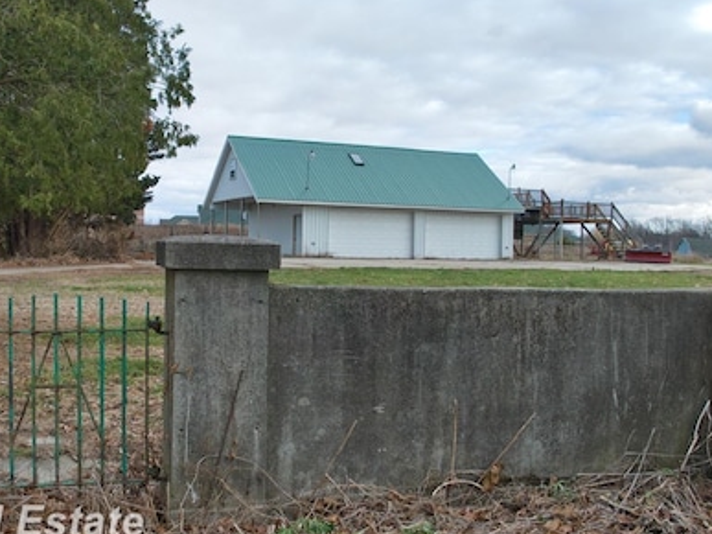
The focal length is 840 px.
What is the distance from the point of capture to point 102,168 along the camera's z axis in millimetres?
9724

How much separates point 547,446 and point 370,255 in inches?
1175

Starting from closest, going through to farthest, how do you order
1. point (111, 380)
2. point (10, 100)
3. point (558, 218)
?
point (111, 380), point (10, 100), point (558, 218)

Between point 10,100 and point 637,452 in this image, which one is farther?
point 10,100

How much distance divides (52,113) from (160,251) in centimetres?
516

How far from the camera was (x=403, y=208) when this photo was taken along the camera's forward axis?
3489 cm

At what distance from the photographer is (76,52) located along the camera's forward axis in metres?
8.47

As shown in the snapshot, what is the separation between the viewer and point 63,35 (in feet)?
26.2

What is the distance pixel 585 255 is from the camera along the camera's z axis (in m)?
44.8

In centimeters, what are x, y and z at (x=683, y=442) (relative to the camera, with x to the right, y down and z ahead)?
(189, 102, 500)

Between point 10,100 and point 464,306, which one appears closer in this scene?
point 464,306

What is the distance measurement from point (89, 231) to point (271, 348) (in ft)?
89.9

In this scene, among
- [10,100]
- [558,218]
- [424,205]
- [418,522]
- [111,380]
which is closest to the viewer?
[418,522]

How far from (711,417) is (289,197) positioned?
91.6 ft

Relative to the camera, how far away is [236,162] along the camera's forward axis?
3455cm

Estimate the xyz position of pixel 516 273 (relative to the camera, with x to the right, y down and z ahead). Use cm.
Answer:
(444, 18, 2374)

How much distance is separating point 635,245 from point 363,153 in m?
15.3

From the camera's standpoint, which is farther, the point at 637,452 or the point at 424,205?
the point at 424,205

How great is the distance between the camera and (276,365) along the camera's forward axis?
4.23 m

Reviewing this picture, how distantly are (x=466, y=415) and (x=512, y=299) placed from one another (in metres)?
0.68

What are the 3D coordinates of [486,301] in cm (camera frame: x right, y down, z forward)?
(71, 18, 461)

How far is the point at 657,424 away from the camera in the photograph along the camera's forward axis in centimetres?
496

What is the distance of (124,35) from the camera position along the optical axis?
10471mm
